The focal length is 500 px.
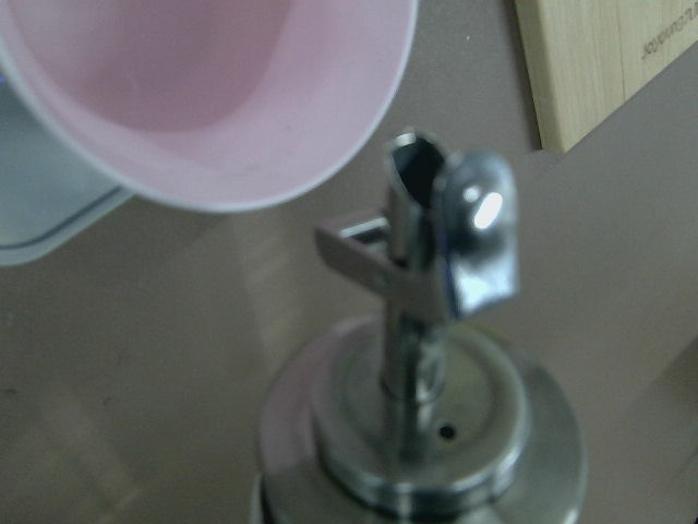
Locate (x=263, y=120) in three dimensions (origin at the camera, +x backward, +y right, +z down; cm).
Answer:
(-12.6, -2.2, -3.5)

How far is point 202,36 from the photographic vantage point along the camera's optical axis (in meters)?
0.15

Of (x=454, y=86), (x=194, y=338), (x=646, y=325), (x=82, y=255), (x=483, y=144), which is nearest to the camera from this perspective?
(x=82, y=255)

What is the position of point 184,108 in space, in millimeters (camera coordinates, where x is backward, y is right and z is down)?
(-138, -45, -42)

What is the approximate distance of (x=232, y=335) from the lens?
9.92 inches

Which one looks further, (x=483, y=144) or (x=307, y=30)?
(x=483, y=144)

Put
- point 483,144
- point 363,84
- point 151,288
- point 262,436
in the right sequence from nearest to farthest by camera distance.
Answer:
point 363,84
point 262,436
point 151,288
point 483,144

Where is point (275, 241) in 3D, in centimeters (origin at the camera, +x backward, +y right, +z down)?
(-24.6, -3.7, -0.9)

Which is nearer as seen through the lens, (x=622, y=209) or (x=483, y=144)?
(x=483, y=144)

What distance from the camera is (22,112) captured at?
0.14 m

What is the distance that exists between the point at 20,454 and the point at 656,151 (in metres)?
0.47

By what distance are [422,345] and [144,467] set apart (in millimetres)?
199

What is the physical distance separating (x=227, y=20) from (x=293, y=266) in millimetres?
134

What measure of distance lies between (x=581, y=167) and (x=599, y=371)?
0.24 metres

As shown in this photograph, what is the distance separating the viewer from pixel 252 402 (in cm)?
27.4

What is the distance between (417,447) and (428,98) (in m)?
0.20

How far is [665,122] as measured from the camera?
40.4cm

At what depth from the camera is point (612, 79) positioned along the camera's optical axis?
0.32 meters

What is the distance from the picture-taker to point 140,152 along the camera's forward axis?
10.6 cm

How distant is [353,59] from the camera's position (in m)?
0.11

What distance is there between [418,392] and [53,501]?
0.664 ft

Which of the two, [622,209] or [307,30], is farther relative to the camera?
[622,209]

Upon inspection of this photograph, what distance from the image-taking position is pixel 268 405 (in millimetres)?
139
